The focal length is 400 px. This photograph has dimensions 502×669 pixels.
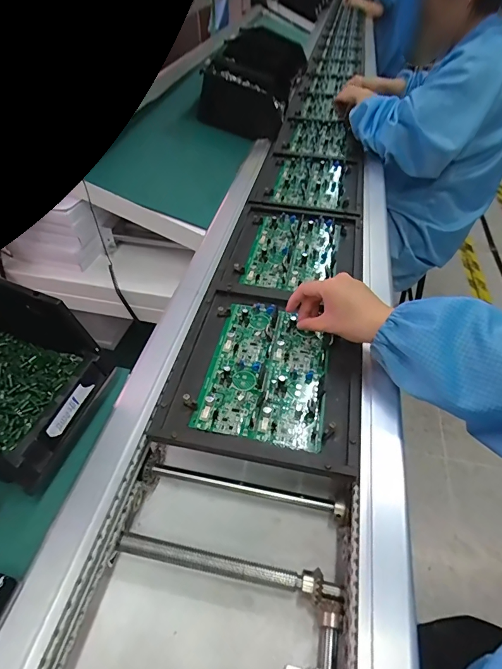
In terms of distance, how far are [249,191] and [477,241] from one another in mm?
1685

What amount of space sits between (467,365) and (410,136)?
719 mm

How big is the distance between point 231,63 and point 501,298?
1539mm

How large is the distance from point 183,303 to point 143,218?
0.786 feet

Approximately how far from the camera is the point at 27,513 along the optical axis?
1.269 feet

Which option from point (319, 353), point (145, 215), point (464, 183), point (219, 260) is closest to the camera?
point (319, 353)

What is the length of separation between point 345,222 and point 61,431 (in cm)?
61.0

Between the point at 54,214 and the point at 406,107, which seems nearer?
the point at 54,214

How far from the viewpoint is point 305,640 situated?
40.5 centimetres

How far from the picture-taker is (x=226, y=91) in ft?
3.319

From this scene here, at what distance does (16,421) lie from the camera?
39.8 cm

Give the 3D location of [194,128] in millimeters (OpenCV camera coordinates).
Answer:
(-145, -527, 1017)

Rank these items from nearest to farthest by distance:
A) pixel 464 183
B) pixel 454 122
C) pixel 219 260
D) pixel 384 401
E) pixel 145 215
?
1. pixel 384 401
2. pixel 219 260
3. pixel 145 215
4. pixel 454 122
5. pixel 464 183

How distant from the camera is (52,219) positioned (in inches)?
30.53

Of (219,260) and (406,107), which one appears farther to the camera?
(406,107)

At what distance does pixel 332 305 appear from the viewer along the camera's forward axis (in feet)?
1.625

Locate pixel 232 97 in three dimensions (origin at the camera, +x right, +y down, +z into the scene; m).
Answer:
(-0.046, -0.609, 1.020)

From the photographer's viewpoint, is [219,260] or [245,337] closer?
[245,337]

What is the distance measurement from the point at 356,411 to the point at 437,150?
77.2 cm

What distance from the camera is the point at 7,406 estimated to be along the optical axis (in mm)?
409

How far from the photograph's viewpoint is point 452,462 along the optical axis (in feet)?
4.033

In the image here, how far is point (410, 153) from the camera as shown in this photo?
3.139ft

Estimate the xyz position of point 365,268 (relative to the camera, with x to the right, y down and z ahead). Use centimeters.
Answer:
(19.9, -11.5, 69.0)
